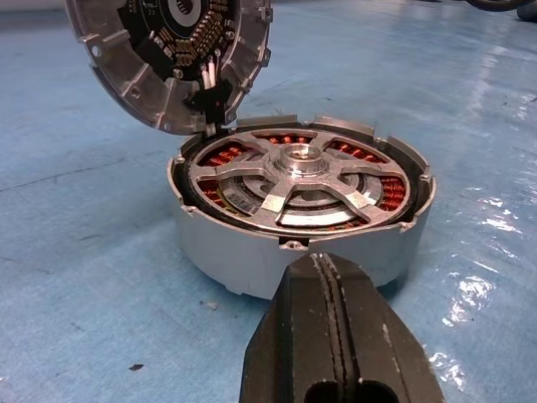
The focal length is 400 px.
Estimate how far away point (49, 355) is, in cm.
11.3
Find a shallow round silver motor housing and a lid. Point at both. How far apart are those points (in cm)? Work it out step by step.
Shallow round silver motor housing: at (279, 189), depth ≈ 13.4 cm
Lid: at (159, 45), depth ≈ 14.2 cm
Difference in the image plane ≈ 6.9 cm
Depth difference = 14.2 - 13.4 = 0.8 cm
Distance = √(difference in the image plane² + depth difference²) = √(6.9² + 0.8²) = 6.9 cm
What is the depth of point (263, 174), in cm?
14.3
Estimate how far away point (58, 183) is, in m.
0.188
